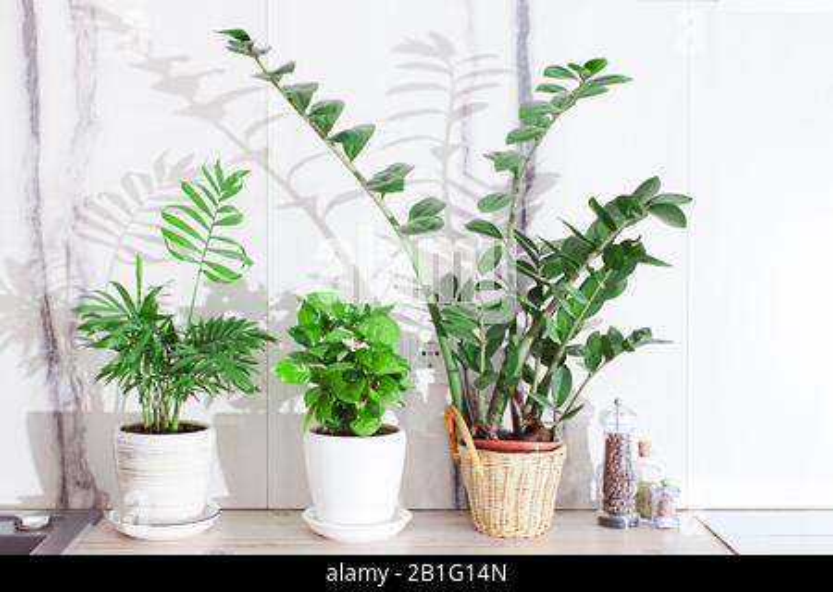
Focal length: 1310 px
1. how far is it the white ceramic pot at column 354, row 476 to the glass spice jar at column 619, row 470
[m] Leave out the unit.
0.38
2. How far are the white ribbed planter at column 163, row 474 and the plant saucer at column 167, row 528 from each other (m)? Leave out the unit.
0.07
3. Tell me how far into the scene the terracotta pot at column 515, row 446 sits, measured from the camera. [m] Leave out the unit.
1.79
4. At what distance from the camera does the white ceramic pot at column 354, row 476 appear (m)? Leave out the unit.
1.75
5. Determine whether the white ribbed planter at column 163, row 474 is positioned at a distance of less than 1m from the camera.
No.
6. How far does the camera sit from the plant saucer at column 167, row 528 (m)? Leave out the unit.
1.77
